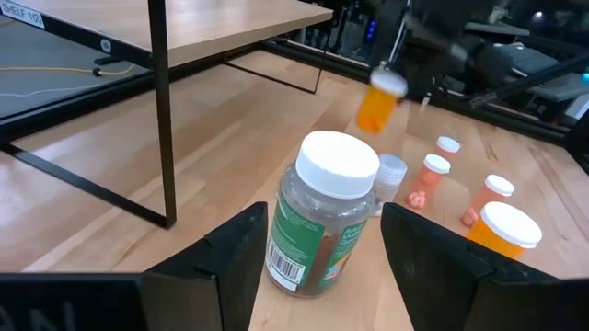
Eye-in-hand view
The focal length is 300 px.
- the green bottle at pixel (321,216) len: 12.1 centimeters
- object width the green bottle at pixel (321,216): 5.8 centimeters
